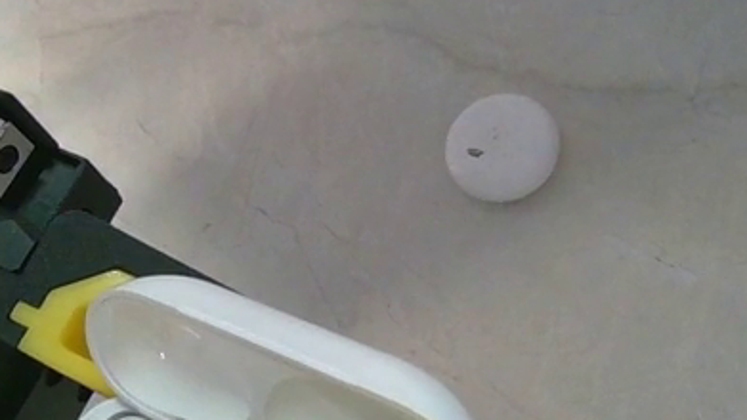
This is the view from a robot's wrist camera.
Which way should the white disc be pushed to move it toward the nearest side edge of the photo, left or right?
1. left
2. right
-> 2. right
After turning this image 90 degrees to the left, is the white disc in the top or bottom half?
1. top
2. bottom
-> 1. top
